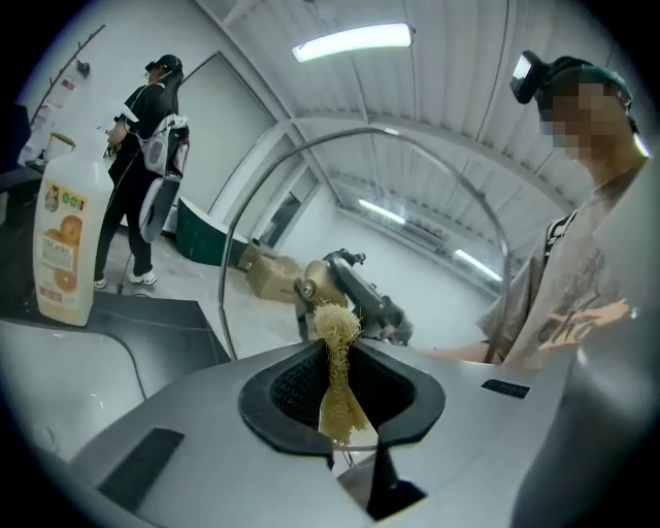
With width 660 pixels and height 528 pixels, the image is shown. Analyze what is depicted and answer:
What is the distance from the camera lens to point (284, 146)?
2.61 metres

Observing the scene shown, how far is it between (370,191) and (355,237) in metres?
1.70

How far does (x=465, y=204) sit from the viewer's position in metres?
2.02

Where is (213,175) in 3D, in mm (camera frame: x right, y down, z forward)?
(-1973, -1411, 1960)

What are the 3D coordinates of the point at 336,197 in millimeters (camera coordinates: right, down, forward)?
(31, -2038, 4655)

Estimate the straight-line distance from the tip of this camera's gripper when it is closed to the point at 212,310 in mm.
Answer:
1739

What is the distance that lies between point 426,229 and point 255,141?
4.05 meters

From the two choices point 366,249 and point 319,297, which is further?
point 366,249

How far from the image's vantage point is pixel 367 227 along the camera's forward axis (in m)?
4.72

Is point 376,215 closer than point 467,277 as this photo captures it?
No

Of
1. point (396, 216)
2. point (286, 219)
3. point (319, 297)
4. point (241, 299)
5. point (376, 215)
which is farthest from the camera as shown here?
point (376, 215)

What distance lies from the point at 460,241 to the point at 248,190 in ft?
14.50

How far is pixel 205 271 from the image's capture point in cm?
175.1

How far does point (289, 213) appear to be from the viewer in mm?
3806

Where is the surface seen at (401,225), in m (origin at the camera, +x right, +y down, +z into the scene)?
(1.745, -0.991, 3.899)

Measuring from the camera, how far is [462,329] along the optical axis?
128.59 inches

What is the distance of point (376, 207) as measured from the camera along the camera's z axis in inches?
137.91

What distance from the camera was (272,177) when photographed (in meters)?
2.83

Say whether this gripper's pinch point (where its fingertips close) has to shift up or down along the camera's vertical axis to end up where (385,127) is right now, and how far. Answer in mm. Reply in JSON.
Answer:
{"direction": "up", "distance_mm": 1737}

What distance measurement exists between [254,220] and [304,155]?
182.1 cm

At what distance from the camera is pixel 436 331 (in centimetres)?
351.8

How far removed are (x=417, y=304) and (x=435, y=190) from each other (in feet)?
9.54

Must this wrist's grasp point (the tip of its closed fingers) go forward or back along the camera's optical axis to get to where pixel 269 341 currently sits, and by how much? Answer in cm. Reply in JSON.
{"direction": "forward", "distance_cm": 136.5}

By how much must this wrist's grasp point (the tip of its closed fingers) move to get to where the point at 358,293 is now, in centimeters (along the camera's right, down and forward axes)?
(1.9, -1.7, 7.1)

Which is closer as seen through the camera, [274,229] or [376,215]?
[274,229]

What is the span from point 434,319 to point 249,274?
4442mm

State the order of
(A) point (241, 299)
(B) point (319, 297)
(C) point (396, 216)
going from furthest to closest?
(C) point (396, 216) > (A) point (241, 299) > (B) point (319, 297)
